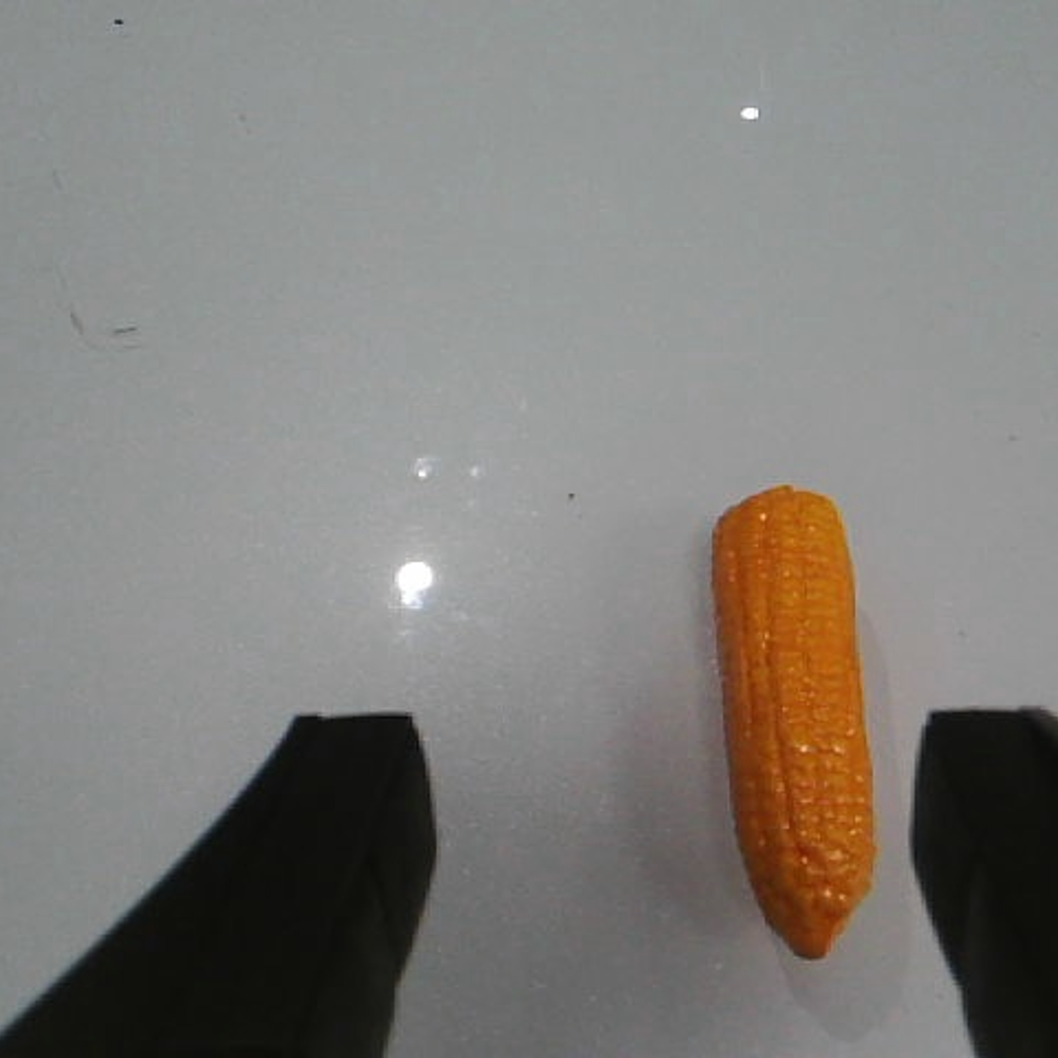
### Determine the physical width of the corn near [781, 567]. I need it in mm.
39 mm.

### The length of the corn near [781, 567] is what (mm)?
133 mm.

